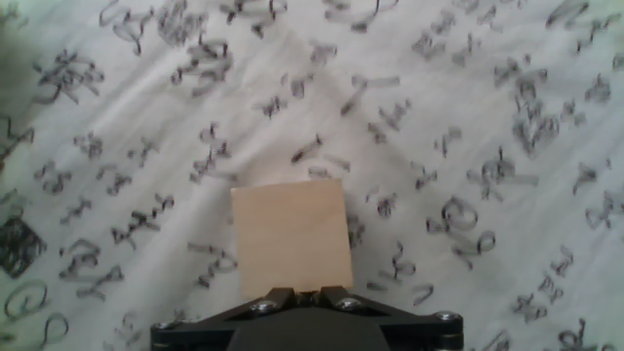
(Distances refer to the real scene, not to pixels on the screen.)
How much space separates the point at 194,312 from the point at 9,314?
0.117 metres

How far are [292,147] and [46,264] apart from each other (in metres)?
0.174

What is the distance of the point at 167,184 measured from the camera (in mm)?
288

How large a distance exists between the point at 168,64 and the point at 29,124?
0.318ft

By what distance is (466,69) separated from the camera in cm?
30.0

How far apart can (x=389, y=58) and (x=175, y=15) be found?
0.480 feet

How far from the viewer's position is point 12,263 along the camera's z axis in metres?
0.282

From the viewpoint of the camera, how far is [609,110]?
30.2 cm

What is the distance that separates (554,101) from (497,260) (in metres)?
0.115

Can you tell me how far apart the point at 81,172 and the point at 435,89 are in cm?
24.0

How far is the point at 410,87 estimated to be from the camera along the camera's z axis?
0.976 feet

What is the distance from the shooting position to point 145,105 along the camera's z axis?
29.1 centimetres

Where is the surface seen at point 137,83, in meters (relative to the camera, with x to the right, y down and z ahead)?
(-0.117, -0.058, 0.292)

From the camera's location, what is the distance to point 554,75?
0.302 meters

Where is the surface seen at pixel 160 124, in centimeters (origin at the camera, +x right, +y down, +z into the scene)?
(-10.2, -3.1, 29.0)

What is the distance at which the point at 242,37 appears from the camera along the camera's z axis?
29.6 cm

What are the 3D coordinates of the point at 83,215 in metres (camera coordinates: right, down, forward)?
(-0.149, 0.029, 0.285)

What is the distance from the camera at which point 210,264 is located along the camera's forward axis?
11.26 inches
